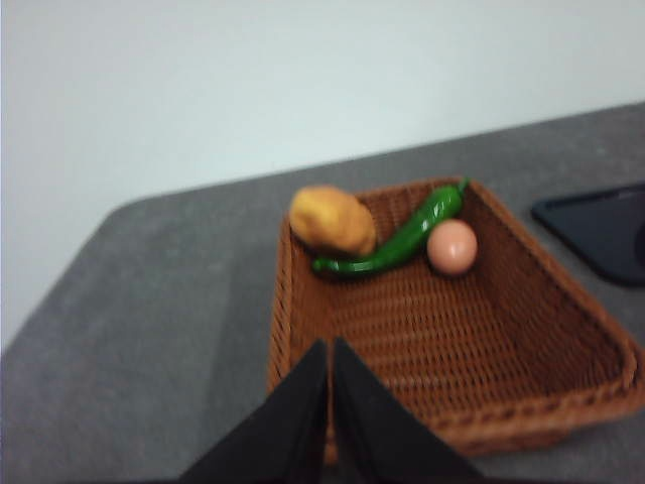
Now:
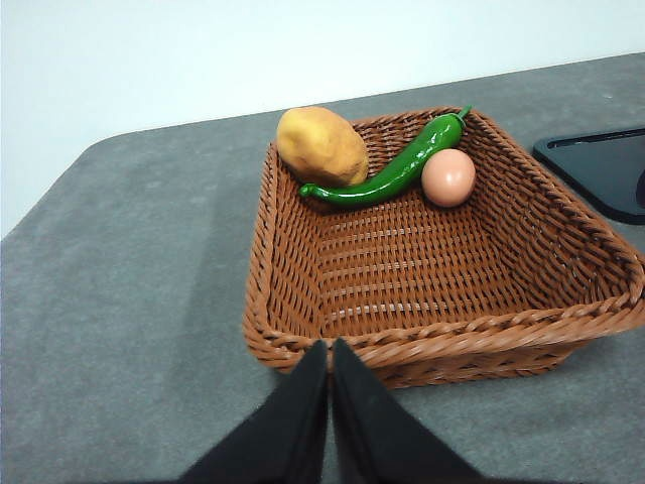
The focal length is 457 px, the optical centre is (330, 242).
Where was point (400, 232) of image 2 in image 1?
[408, 301]
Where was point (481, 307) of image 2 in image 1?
[488, 380]
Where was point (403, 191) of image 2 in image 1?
[410, 258]
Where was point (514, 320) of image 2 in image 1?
[517, 407]
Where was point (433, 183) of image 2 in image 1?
[438, 253]
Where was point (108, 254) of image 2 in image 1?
[132, 326]
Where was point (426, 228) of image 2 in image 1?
[433, 297]
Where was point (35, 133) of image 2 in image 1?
[59, 201]
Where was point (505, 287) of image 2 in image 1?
[510, 359]
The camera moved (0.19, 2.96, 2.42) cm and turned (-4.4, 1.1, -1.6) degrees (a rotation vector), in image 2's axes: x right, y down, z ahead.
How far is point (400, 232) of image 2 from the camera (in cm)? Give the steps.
Match in image 1: (408, 301)
Lens distortion: small
Without the rotation = (408, 301) rotated by (4.4, -1.1, 1.6) degrees = (397, 267)
Disparity in y = 267 - 232 = 35 px
Pixels from centre = 267 - 242 = 25 px
Depth = (focal length · move down - pixels from centre · move ahead) / disparity = (457 · 2.96 - 25 · 2.42) / 35 = (1352.72 - 60.5) / 35 = 1292.22 / 35 = 36.9 cm
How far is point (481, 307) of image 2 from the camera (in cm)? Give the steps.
Match in image 1: (488, 380)
Lens distortion: small
Without the rotation = (488, 380) rotated by (4.4, -1.1, 1.6) degrees = (472, 346)
Disparity in y = 346 - 307 = 39 px
Pixels from centre = 346 - 242 = 104 px
Depth = (focal length · move down - pixels from centre · move ahead) / disparity = (457 · 2.96 - 104 · 2.42) / 39 = (1352.72 - 251.68) / 39 = 1101.04 / 39 = 28.2 cm
